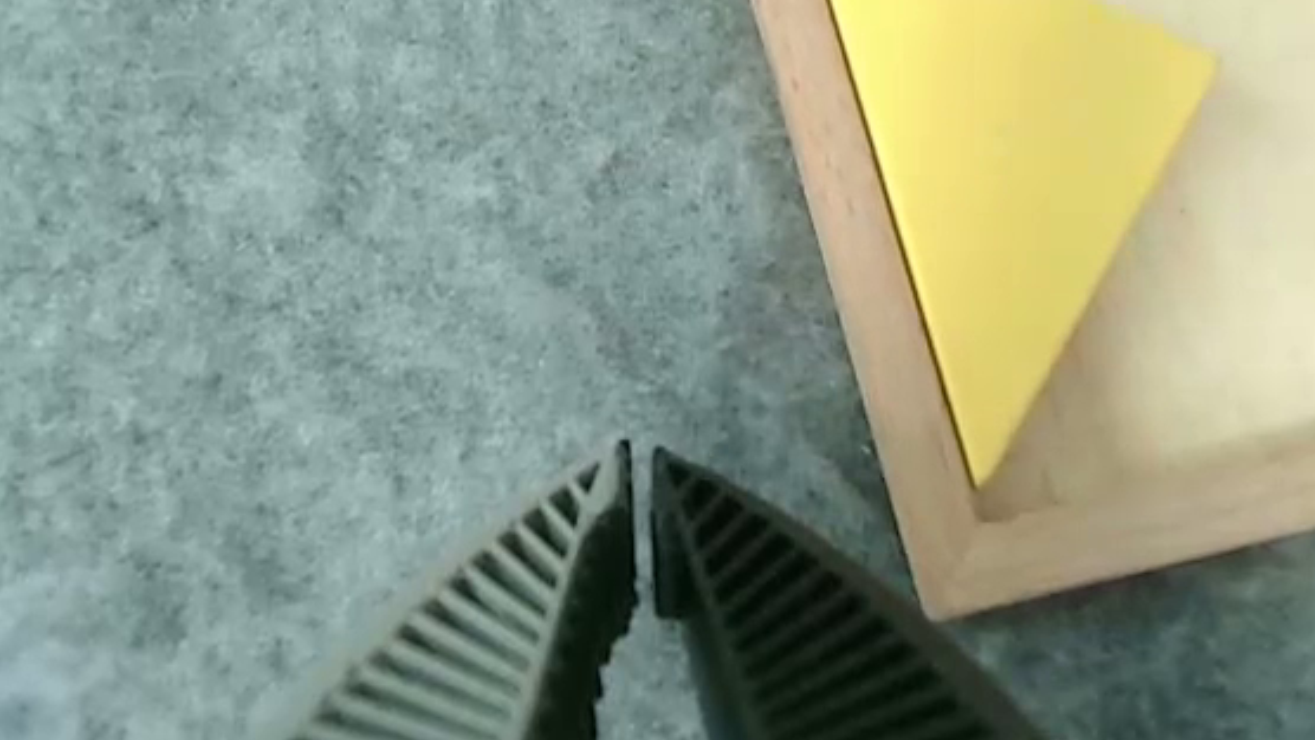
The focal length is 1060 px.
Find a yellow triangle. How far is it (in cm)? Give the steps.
Position in the image: (996, 185)
Endpoints: (881, 175), (1212, 77)
Apparent size = √((1212 − 881)² + (175 − 77)²) = 345 px
Physical size ≈ 4.3 cm
Distance from the camera = focal length × physical size / apparent size = 1060 × 4.3 / 345 = 13.2 cm
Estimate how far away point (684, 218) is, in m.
0.146
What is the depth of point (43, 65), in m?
0.162
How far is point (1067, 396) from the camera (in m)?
0.136
